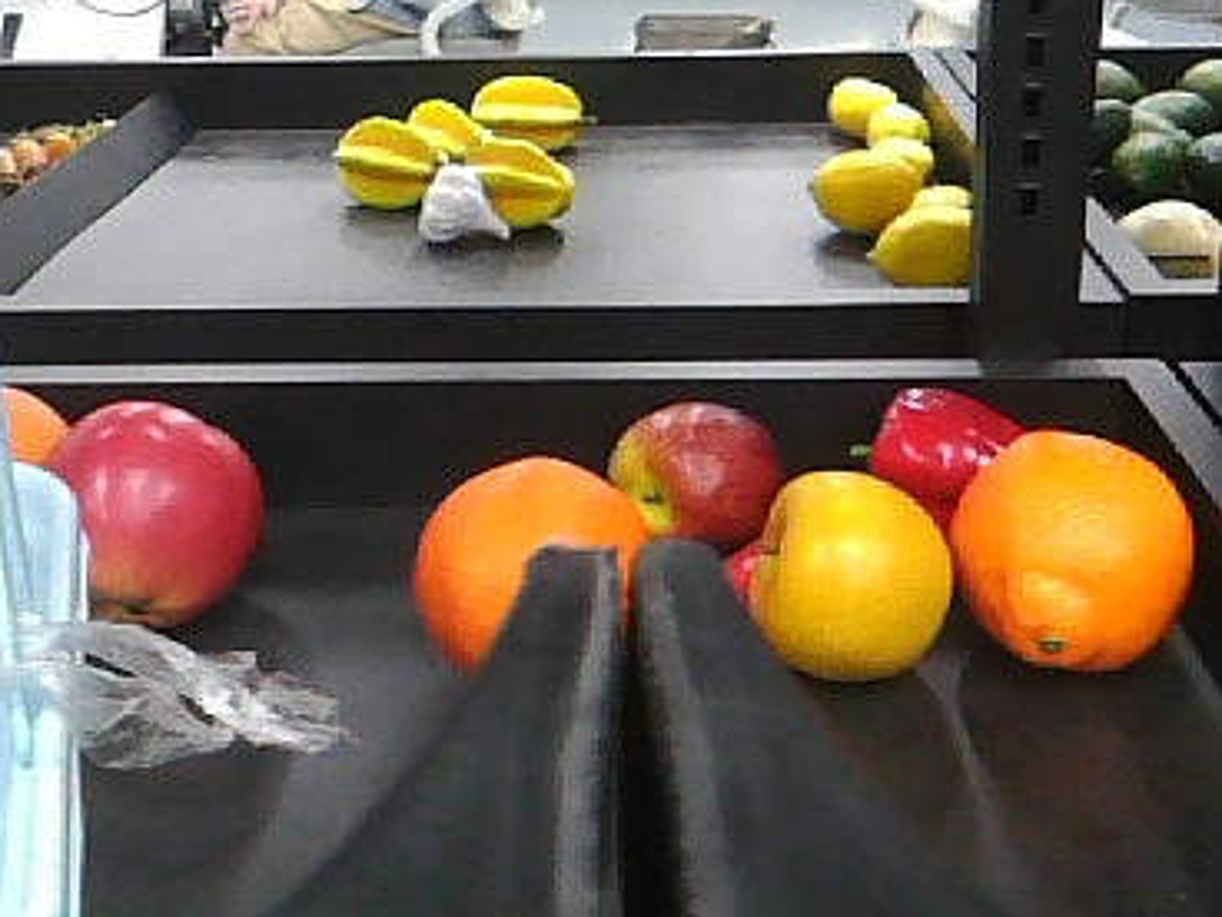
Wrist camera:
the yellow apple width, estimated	0.078 metres
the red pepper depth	0.744 metres
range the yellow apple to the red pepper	0.126 metres
